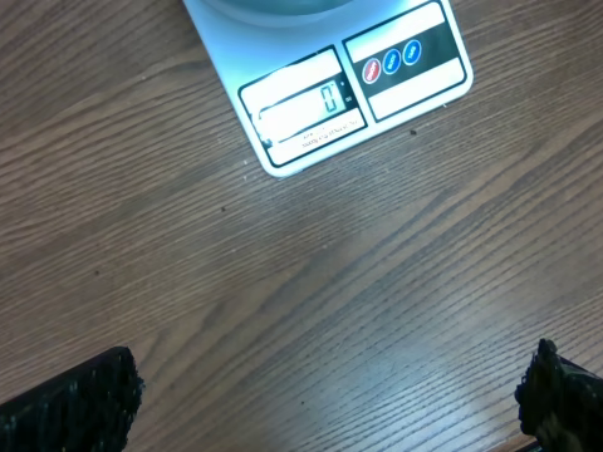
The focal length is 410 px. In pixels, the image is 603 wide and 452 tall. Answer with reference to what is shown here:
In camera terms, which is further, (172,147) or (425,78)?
(172,147)

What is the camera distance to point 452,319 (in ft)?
0.95

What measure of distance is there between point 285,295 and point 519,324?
0.568 feet

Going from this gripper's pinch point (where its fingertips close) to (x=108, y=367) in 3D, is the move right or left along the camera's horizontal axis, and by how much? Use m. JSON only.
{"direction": "left", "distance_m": 0.048}

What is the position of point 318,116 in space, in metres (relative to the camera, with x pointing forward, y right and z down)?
(0.264, 0.011, -0.071)

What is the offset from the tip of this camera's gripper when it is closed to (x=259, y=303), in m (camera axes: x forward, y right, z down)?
(0.199, -0.037, 0.021)

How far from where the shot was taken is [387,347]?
0.960 feet

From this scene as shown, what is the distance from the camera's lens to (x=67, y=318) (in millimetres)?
301

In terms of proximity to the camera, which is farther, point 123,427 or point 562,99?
point 562,99

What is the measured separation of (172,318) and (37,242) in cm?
10.6

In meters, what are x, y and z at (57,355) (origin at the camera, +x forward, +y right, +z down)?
(0.304, -0.172, 0.092)

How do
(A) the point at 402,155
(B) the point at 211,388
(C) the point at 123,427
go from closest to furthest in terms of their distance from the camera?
(C) the point at 123,427 < (A) the point at 402,155 < (B) the point at 211,388

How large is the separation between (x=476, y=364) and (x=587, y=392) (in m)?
0.24

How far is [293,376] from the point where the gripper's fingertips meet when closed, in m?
0.22

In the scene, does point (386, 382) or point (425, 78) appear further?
point (386, 382)

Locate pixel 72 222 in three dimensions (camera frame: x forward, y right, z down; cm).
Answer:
(29.5, -15.7, -0.2)

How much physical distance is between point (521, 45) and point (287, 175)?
7.34 inches

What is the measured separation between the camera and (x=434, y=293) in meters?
0.29

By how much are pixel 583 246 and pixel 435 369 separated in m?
0.14

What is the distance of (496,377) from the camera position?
0.29 m

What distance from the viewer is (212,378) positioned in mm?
300

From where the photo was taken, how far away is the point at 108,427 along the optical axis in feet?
0.29

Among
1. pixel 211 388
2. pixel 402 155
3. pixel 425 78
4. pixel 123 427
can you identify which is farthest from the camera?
pixel 211 388

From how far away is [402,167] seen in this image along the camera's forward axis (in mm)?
281

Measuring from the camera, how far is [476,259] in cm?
28.4

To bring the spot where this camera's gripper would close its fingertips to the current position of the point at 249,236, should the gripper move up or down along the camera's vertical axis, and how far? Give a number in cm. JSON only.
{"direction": "up", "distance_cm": 2.7}

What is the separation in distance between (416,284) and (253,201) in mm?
130
